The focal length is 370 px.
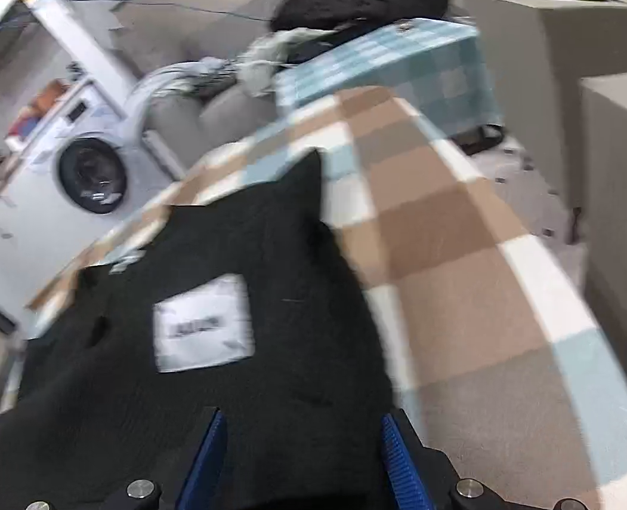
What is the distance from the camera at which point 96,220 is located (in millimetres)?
2197

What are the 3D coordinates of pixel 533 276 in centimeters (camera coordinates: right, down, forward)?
(11.5, 0.6, 16.5)

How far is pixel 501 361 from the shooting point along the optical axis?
143 mm

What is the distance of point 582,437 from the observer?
0.330 feet

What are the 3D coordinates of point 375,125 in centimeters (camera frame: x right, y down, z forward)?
(6.7, -14.2, 37.3)

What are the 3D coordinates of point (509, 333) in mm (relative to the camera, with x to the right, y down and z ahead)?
(93, 33, 151)

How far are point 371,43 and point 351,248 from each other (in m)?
1.29

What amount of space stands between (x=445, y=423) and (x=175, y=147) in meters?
1.91

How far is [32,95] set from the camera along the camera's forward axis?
210.9cm

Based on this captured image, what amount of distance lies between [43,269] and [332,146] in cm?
304.7

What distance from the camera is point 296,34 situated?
4.776ft

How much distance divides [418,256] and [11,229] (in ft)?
10.40

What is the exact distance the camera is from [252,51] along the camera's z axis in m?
1.53

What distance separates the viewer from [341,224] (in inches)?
10.74

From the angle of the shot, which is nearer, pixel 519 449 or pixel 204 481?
pixel 204 481

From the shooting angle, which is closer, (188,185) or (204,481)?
(204,481)

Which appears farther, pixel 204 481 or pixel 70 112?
pixel 70 112

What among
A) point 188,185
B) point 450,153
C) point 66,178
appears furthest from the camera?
point 66,178

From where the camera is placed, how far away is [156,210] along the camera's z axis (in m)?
0.56

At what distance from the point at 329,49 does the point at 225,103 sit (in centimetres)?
55.7

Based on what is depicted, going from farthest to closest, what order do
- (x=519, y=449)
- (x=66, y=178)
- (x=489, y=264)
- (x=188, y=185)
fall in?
1. (x=66, y=178)
2. (x=188, y=185)
3. (x=489, y=264)
4. (x=519, y=449)

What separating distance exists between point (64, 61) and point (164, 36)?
94.1 centimetres

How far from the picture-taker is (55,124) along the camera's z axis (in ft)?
5.69
